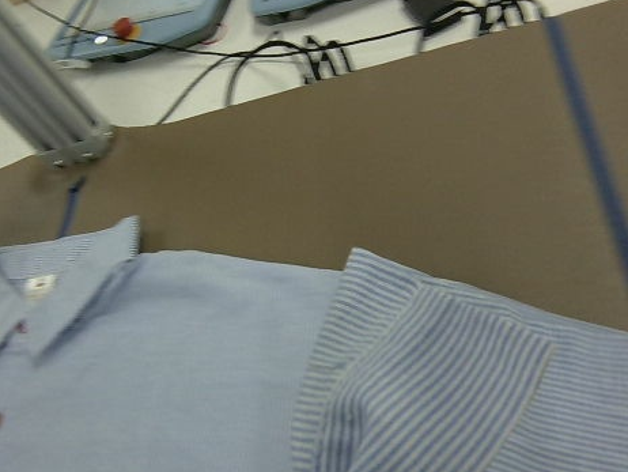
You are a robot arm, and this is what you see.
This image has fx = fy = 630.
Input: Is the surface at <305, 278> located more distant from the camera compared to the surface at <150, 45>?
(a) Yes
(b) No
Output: b
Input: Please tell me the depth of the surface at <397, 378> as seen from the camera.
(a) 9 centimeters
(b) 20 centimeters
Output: b
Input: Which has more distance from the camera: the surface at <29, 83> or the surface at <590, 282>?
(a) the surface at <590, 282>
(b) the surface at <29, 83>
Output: b
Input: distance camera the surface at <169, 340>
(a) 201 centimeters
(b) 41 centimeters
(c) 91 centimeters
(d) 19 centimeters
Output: b
